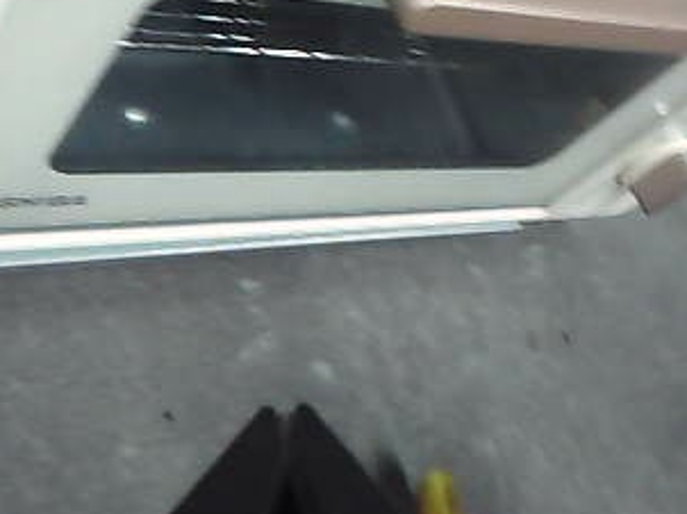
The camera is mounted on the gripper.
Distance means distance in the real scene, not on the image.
Compute the norm of the vector from pixel (676, 85) to pixel (672, 121). A rough figure will do. about 3 cm
Distance of pixel (415, 26) from the lens? A rough figure will do. about 24 cm
Please give distance of pixel (415, 26) from pixel (622, 151). A rough figure will do. about 24 cm
How far is it from pixel (371, 121) over to pixel (624, 276)? A rough figure will do. about 17 cm
What's the depth to pixel (371, 121)? A rough figure will do. about 48 cm
From this vantage point, how far off is pixel (672, 121)? A rough figure will do. about 44 cm
Tell me which of pixel (622, 151) and pixel (624, 276) is more distant from the lens. pixel (624, 276)
In this picture, how far from the camera is pixel (394, 465)? A rough figure will do. about 41 cm
